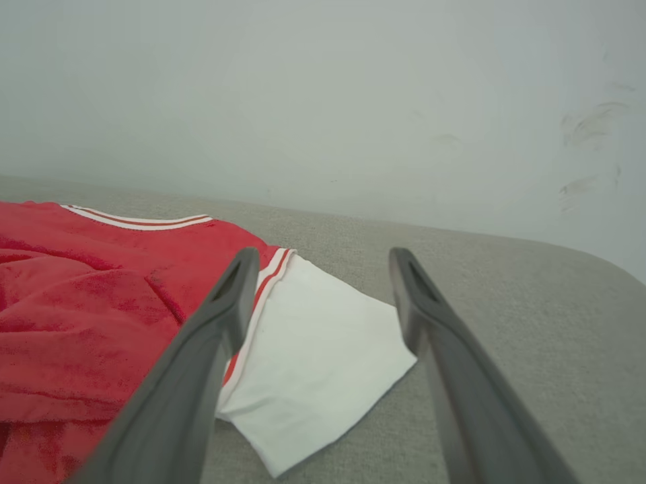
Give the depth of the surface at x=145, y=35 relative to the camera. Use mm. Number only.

444

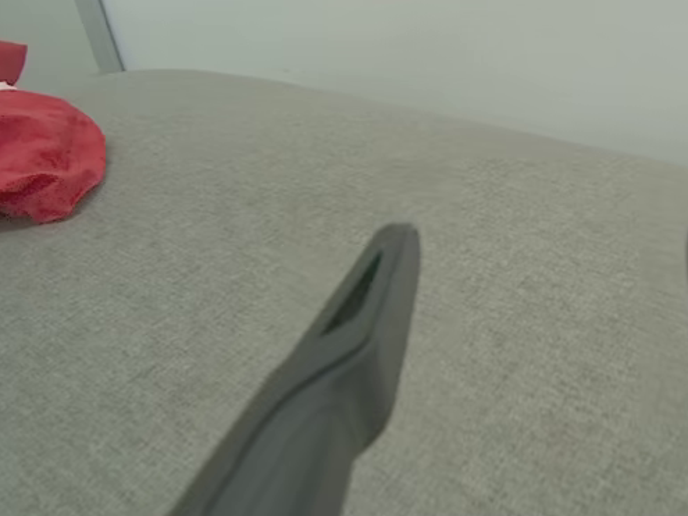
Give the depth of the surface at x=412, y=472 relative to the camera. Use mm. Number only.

195

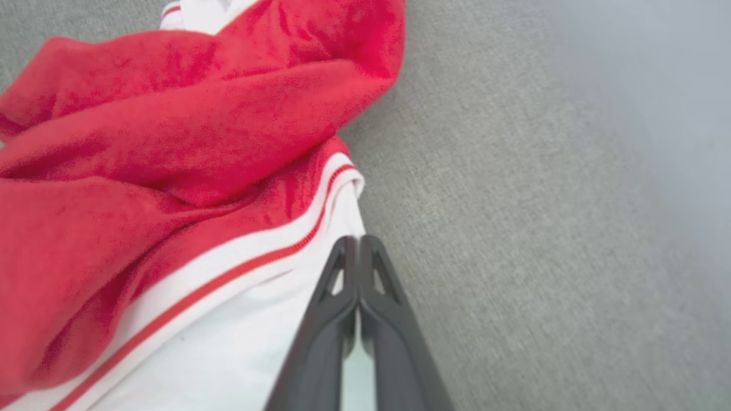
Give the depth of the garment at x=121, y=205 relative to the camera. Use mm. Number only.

111

